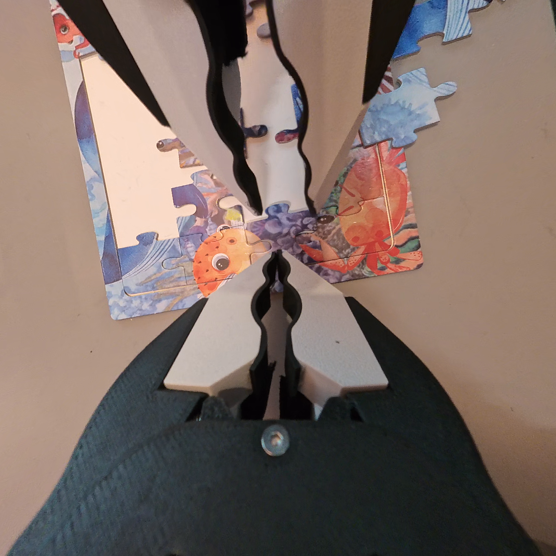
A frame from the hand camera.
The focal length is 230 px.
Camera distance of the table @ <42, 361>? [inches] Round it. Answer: 7
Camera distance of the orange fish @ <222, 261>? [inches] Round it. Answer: 6
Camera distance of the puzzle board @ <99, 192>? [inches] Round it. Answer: 7
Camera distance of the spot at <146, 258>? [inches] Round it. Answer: 6
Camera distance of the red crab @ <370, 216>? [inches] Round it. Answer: 6
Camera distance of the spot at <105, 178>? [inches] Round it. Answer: 7
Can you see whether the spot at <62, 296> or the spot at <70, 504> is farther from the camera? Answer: spot at <62, 296>
